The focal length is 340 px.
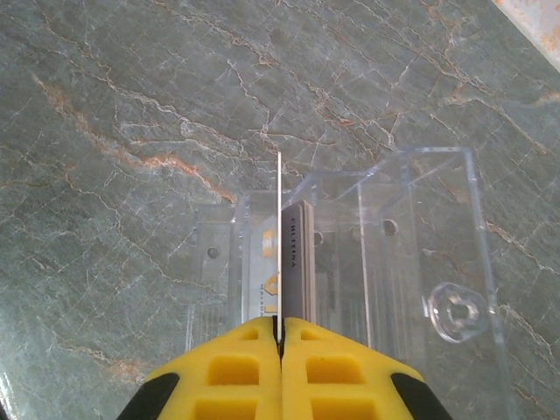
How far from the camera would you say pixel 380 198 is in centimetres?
20.7

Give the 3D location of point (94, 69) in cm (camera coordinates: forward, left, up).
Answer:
(21.6, 12.1, 8.8)

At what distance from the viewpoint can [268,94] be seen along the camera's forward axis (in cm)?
22.1

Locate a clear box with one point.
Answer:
(437, 227)

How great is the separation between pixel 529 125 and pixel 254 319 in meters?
0.243

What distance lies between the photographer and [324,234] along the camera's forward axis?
0.199 metres

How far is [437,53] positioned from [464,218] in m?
0.122

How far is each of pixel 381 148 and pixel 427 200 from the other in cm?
4.3

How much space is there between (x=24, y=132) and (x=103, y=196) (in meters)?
0.064

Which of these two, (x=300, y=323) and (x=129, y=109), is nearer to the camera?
(x=300, y=323)

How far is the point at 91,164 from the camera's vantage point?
0.650 ft

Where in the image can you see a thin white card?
[279, 227]

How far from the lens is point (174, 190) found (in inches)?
7.79

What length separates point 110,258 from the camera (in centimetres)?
18.4

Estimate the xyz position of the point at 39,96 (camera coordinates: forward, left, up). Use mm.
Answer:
(208, 149, 68)

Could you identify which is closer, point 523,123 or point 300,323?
point 300,323

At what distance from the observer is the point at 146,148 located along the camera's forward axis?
0.204m

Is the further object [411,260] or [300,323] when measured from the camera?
[411,260]

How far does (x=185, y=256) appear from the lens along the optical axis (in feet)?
0.616
